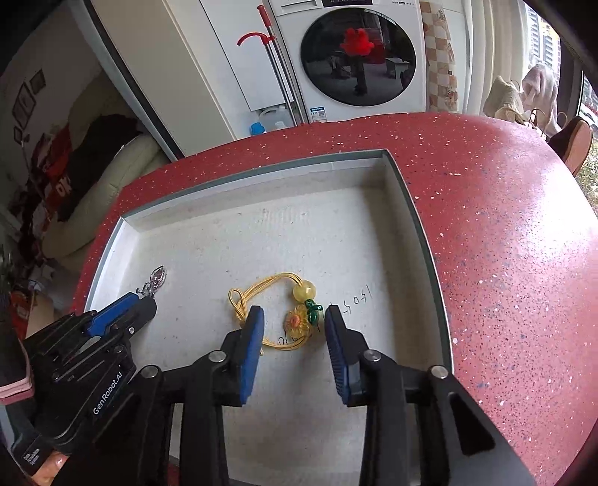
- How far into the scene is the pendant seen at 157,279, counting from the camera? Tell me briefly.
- It's 18.1 centimeters away.
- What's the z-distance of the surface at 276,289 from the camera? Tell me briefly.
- 15.3 centimeters from the camera.
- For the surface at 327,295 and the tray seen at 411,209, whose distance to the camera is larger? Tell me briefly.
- I think the surface at 327,295.
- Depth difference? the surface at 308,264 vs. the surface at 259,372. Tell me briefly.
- Just about 3.1 centimeters.
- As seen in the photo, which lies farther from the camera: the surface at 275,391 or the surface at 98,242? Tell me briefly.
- The surface at 98,242 is deeper.
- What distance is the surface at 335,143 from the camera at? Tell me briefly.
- Close to 22.9 centimeters.
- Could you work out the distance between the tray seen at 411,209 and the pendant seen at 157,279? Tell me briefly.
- About 20.7 centimeters apart.
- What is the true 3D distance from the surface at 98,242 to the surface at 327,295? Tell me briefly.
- roughly 38.6 centimeters
